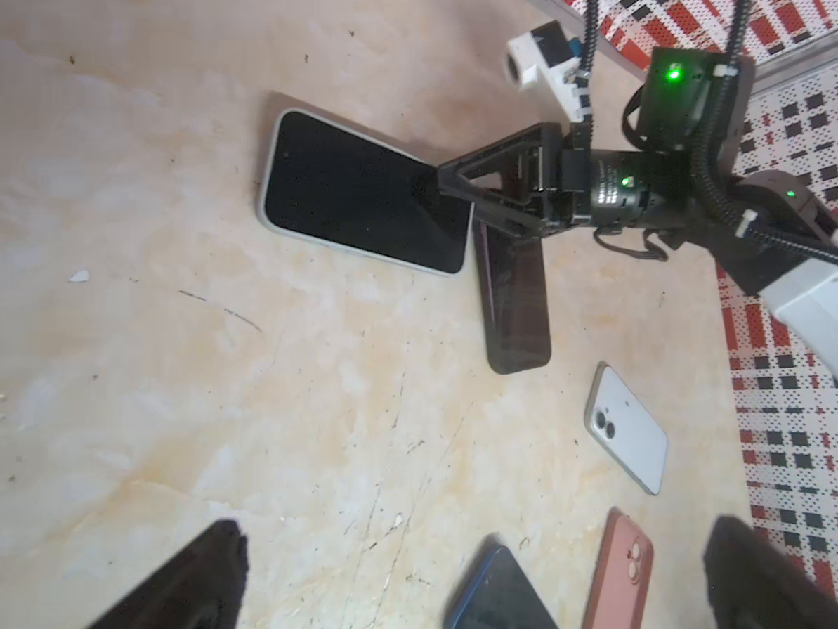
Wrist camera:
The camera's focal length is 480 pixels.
Which side of the photo, bottom or top, should a crop start from so that the dark-screened phone at (361,192) disappears before the bare black phone at (513,298)?
(A) bottom (B) top
-> (B)
To come at the dark-screened phone at (361,192) from its side facing the gripper, should you approach it from its left or right, in the camera's view?
(A) right (B) left
-> (A)
Printing this photo line by line beginning at the top, would the dark-screened phone at (361,192) start printing later than the bare black phone at (513,298)?
(A) yes (B) no
-> (B)
If the pink case at (615,606) were pushed sideways toward the image's middle, would it go right or left?
(A) left (B) right
-> (A)
Sweeping the dark-screened phone at (361,192) away from the bare black phone at (513,298) means moving it which way in the image, right or left?
(A) left (B) right
-> (A)
